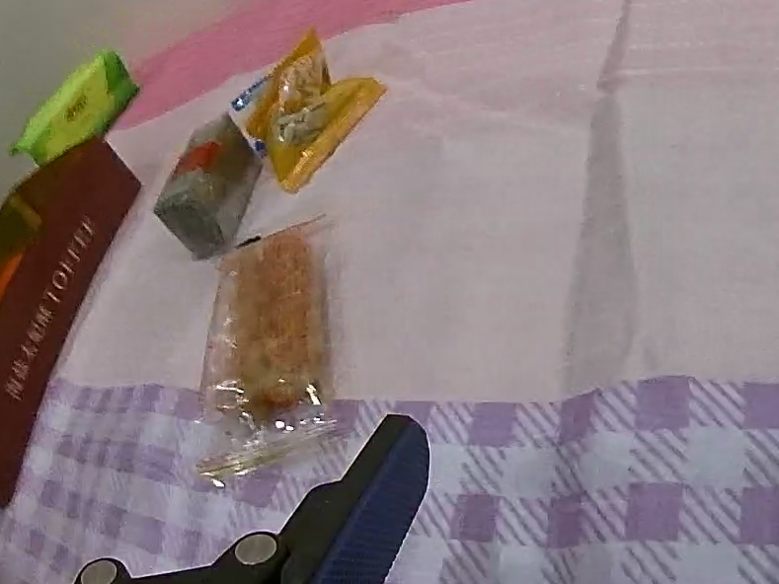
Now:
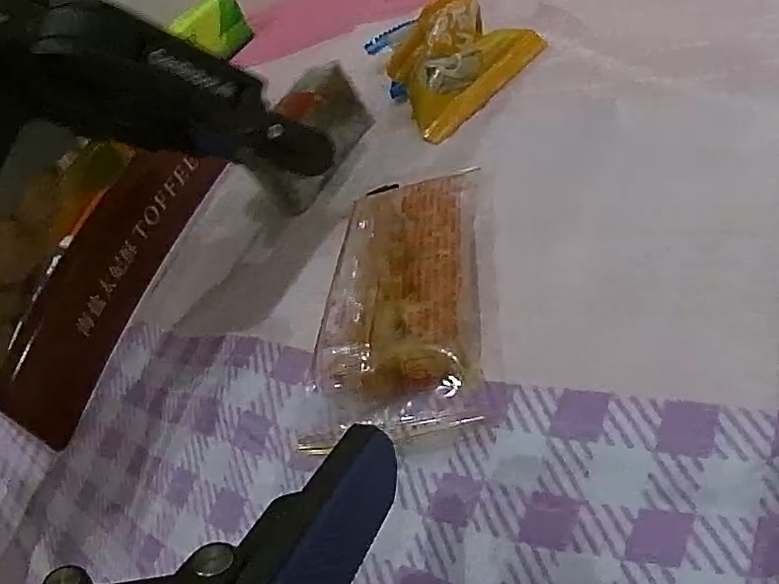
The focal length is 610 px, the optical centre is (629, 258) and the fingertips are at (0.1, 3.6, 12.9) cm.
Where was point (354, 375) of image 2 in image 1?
[234, 406]
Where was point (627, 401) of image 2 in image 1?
[445, 406]
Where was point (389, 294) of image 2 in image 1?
[255, 333]
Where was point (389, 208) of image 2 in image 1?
[253, 258]
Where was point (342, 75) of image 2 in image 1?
[233, 124]
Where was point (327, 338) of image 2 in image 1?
[209, 377]
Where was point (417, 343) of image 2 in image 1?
[278, 374]
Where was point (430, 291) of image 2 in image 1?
[286, 328]
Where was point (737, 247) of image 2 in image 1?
[549, 261]
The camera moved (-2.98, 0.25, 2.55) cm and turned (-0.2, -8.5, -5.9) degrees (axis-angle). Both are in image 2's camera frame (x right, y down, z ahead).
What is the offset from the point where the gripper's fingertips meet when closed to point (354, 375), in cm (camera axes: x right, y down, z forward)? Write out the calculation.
Match in image 1: (234, 406)
Lens distortion: too large to triangulate
Depth by eye ≈ 14.8 cm
Right of the camera ≈ -7.3 cm
Down from the camera ≈ 3.1 cm
From the fingertips = (right, down, depth) − fingertips = (-7.3, 3.1, 14.8) − (0.1, 3.6, 12.9) = (-7.4, -0.5, 1.9) cm
Would closing now pinch that exact spot? no
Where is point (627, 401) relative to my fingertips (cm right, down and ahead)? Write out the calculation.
Match in image 1: (445, 406)
Lens distortion: too large to triangulate
Depth by eye ≈ 13.8 cm
Right of the camera = (x − centre x) × depth / focal length = (627 − 629) × 13.8 / 610 = 0.0 cm
Down from the camera = (y − centre y) × depth / focal length = (401 − 258) × 13.8 / 610 = 3.2 cm
From the fingertips = (right, down, depth) − fingertips = (0.0, 3.2, 13.8) − (0.1, 3.6, 12.9) = (-0.1, -0.4, 0.9) cm
Would closing now pinch that exact spot? maybe
